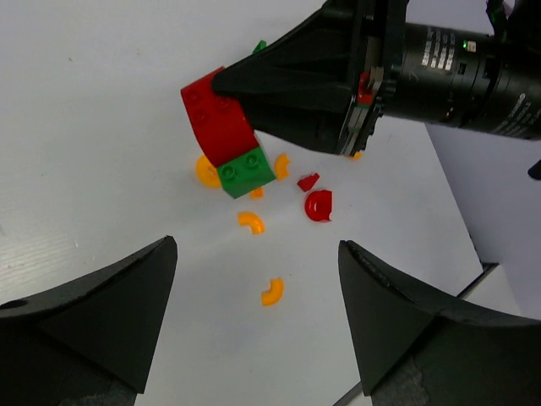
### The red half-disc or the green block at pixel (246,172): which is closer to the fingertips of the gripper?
green block

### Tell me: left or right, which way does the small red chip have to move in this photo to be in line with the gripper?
left

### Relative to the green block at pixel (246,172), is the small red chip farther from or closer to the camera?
farther

